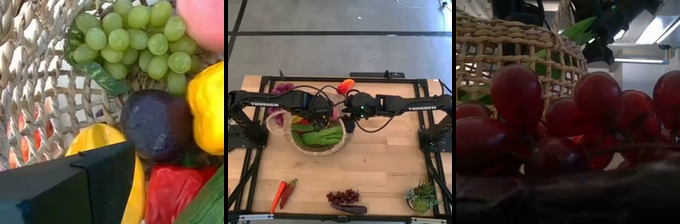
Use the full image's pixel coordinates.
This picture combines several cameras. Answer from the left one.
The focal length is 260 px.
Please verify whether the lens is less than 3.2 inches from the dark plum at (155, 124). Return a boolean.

false

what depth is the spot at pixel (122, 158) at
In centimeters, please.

9.0 centimeters

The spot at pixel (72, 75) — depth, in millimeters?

263 millimeters

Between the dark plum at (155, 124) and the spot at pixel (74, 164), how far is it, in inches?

5.3 inches

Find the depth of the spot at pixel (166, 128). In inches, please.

7.6 inches

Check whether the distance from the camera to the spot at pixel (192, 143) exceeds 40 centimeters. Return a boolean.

false

